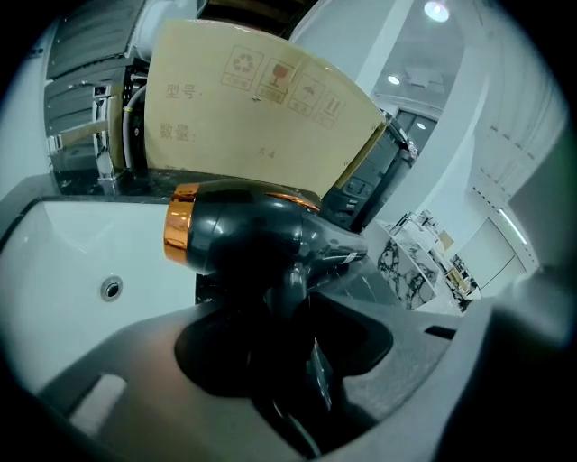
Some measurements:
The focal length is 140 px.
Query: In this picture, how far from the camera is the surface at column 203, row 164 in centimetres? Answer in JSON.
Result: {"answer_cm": 24.9}
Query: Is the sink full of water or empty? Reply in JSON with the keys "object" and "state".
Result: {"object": "sink", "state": "empty"}
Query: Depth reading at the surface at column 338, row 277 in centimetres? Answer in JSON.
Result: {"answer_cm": 17.9}
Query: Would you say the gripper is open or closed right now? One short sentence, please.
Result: The gripper looks closed around the handle of the hair dryer.
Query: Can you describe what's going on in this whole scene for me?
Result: A dark hair dryer with copper-coloured trim is in front of the camera, beside a white sink set in a dark countertop. A large cardboard box with printed symbols and Chinese characters stands behind it, next to a metal faucet. To the right, the room opens out to white walls, ceiling lights and a counter with a marble-patterned front.
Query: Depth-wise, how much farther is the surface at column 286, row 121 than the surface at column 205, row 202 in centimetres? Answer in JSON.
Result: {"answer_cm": 15.5}
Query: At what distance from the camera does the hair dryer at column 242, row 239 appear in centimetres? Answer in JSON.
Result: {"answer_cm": 7.5}
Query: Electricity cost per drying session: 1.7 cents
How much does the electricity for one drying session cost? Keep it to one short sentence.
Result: The electricity for one drying session costs 1.7 cents.
